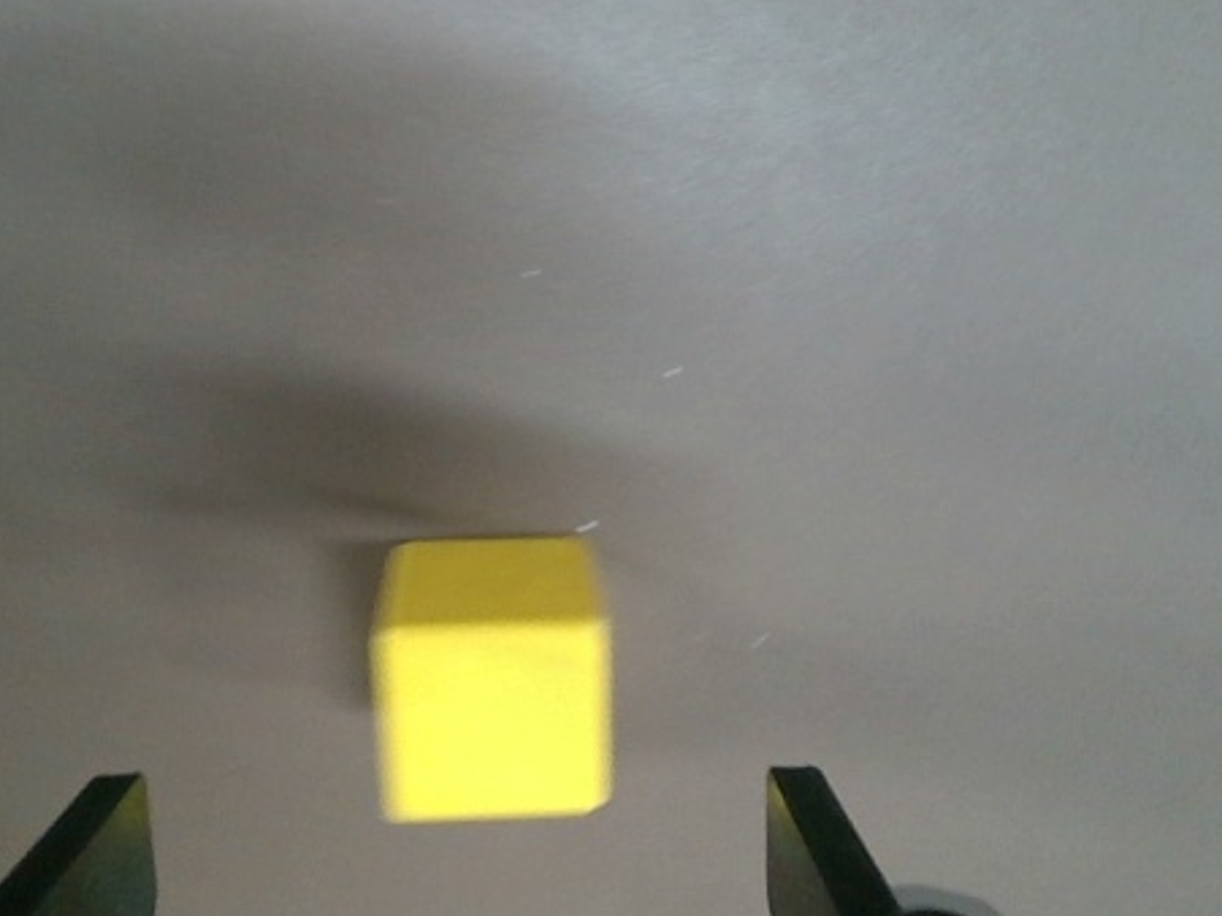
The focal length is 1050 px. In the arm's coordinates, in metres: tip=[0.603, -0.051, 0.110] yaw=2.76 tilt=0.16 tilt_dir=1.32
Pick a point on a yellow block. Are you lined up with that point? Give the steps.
Yellow block: pixel (489, 632)
Where the gripper would land: (474, 517)
Gap right in the image ≈ 0.005 m
Gap up in the image ≈ -0.009 m
Image right, in the arm's axes = (cos(yaw), sin(yaw)) = (cos(2.76), sin(2.76)) = (-0.928, 0.372)
Image up, in the arm's axes = (-sin(yaw), cos(yaw)) = (-0.372, -0.928)
Move = gap right × image right + gap up × image up = 0.005 × (-0.928, 0.372) + (-0.009) × (-0.372, -0.928) = (-0.001, 0.010) m
Target = tip + move = (0.603, -0.051) + (-0.001, 0.010) = (0.602, -0.041) m
Distance to move = √((-0.001)² + 0.010²) = 0.010 m
Lined up (within 0.02 m)? 0.010 < 0.02, so yes
